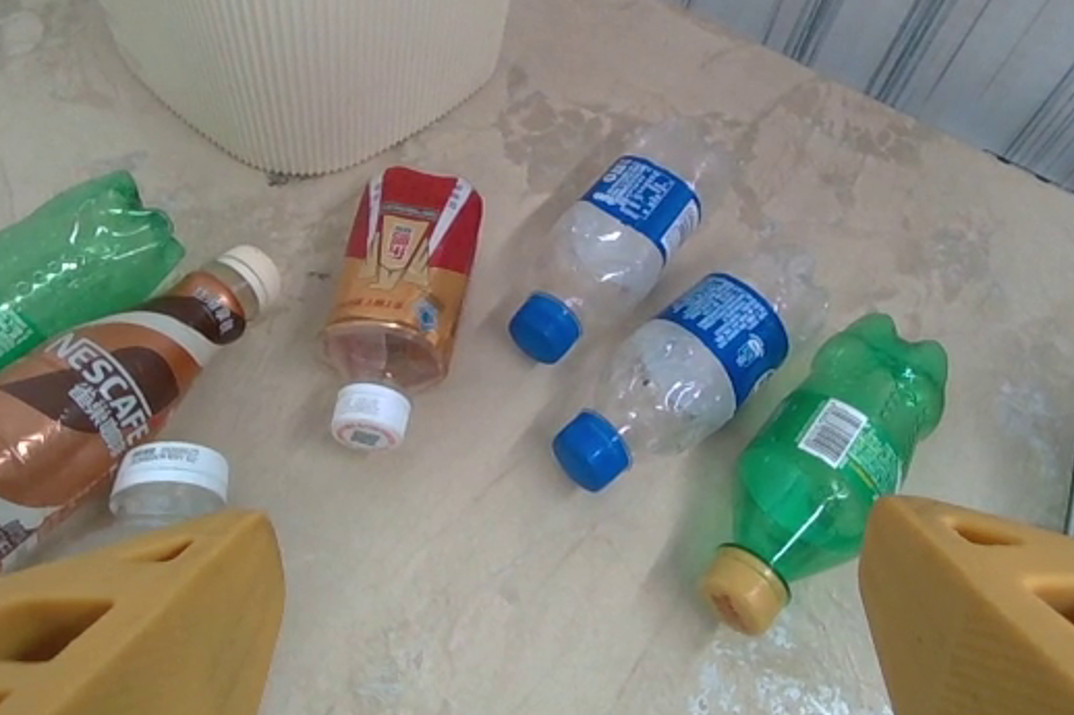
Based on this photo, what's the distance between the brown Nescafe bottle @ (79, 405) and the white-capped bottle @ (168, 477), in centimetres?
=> About 4.2 centimetres.
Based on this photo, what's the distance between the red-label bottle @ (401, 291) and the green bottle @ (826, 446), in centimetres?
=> About 18.6 centimetres.
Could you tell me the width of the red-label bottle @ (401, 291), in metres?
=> Something like 0.053 metres.
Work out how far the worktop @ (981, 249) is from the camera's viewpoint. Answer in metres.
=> About 0.504 metres from the camera.
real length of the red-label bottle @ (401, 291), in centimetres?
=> Best guess, 13.0 centimetres.
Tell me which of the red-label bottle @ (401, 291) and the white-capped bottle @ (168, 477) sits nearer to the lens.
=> Going with the white-capped bottle.
